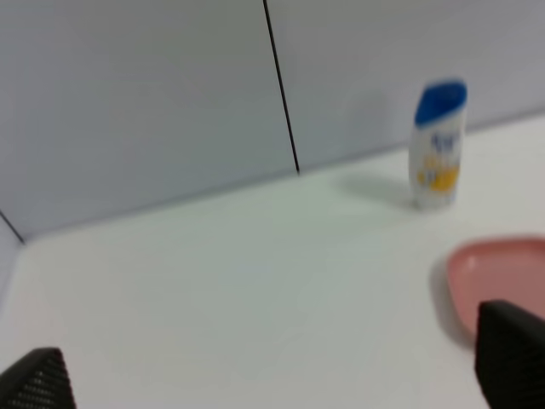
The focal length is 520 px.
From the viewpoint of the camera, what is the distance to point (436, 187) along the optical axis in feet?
1.942

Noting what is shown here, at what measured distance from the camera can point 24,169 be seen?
2.219ft

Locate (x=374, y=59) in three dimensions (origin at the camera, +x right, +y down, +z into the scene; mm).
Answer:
(128, -177, 648)

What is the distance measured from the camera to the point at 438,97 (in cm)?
56.1

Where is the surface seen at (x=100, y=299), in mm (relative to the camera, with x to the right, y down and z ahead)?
(-202, 116, 617)

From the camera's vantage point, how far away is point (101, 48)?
23.31 inches

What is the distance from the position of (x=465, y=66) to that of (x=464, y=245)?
25.3 centimetres

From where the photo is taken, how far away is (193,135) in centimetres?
68.5

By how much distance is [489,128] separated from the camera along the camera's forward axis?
0.737 metres

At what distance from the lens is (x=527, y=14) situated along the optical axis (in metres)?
0.637

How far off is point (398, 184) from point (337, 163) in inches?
3.86

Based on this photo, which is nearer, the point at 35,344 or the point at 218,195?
the point at 35,344

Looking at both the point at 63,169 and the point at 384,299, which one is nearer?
the point at 384,299

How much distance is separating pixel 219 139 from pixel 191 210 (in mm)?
106

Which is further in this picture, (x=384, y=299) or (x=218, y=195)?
(x=218, y=195)

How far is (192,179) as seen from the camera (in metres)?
0.721

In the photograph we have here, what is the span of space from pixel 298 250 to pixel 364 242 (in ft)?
0.261

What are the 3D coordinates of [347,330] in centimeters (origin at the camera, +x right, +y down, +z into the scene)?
(7.7, 13.1, 52.7)

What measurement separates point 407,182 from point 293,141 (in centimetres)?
16.2

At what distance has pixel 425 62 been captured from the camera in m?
0.662

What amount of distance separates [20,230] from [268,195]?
345mm
